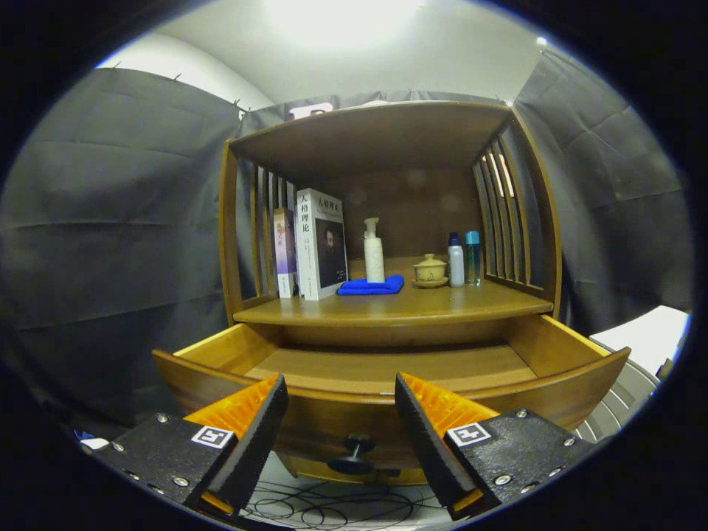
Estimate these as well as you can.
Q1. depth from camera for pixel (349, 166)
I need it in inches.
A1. Around 23.6in

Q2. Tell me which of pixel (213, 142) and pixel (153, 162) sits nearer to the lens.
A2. Pixel (153, 162)

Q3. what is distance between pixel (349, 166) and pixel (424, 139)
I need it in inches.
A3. Around 9.0in

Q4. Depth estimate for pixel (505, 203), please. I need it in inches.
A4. Around 16.4in

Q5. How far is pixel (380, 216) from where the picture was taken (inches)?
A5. Around 26.6in

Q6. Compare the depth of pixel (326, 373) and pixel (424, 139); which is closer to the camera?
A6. Pixel (326, 373)

